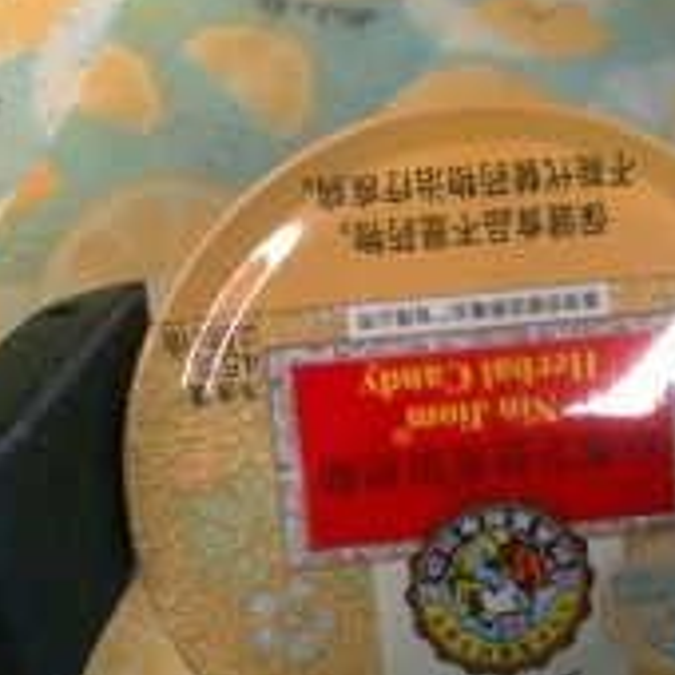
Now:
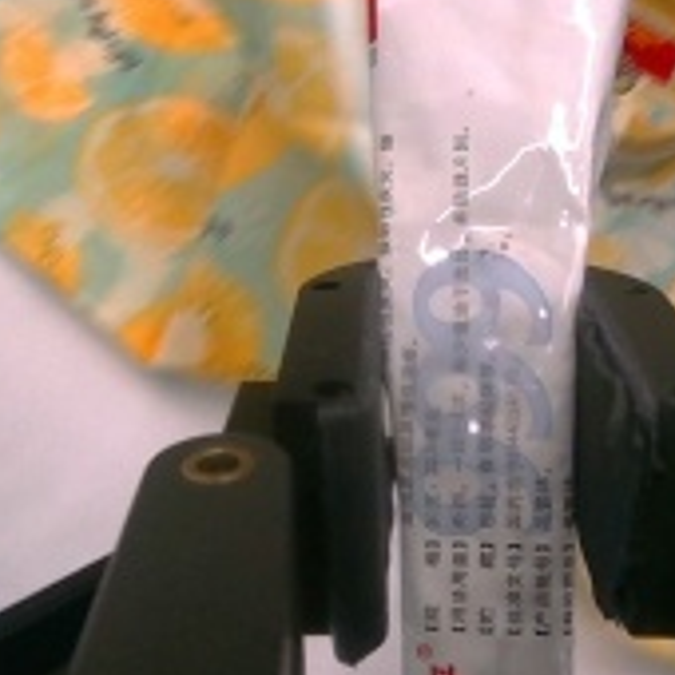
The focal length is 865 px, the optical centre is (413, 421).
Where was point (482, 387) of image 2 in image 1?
moved
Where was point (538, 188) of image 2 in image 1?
moved
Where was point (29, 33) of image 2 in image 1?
out of view
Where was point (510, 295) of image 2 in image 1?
moved
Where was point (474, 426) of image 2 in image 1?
moved
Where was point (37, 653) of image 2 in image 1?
on the gripper
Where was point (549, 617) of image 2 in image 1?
moved
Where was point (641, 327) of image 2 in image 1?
on the gripper
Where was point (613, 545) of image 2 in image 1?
on the gripper
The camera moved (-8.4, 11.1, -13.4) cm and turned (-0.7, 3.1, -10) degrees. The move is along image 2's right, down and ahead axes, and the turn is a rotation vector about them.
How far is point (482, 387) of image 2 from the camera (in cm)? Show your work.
In image 1: it moved, so can't triangulate
Depth ~ 9.3 cm
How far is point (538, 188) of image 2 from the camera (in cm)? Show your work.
In image 1: it moved, so can't triangulate
Depth ~ 9.1 cm
